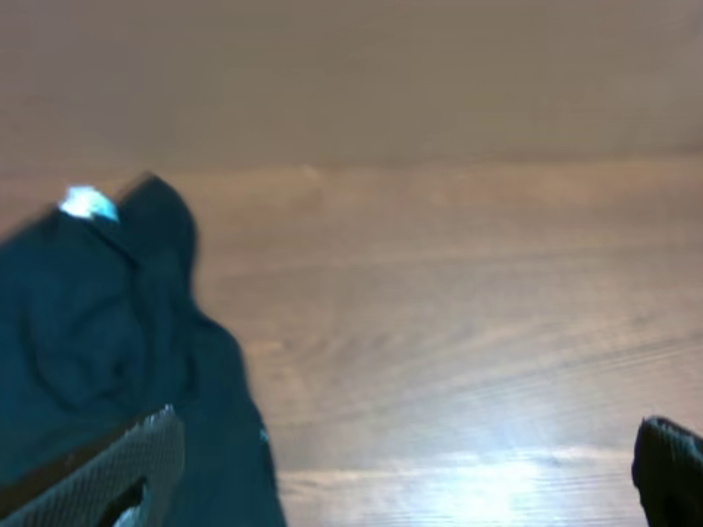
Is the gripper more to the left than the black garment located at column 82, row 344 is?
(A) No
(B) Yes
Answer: A
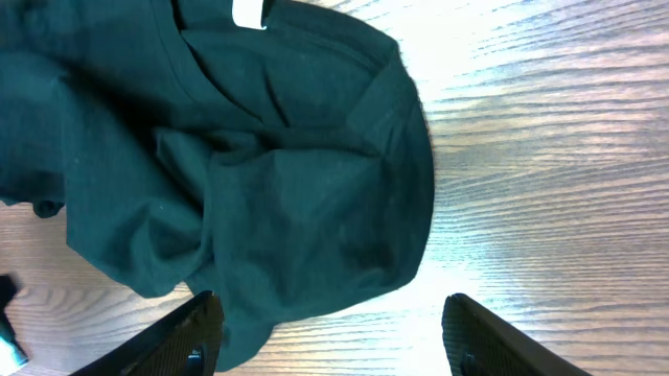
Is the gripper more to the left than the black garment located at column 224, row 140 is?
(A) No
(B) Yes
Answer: A
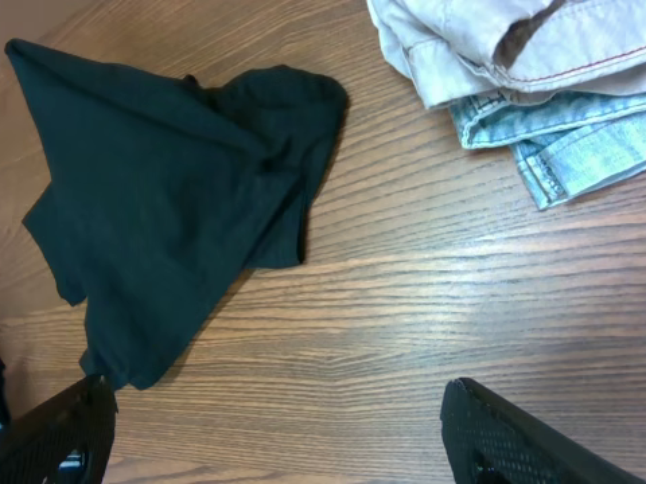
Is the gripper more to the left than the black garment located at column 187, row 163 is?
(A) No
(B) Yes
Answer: A
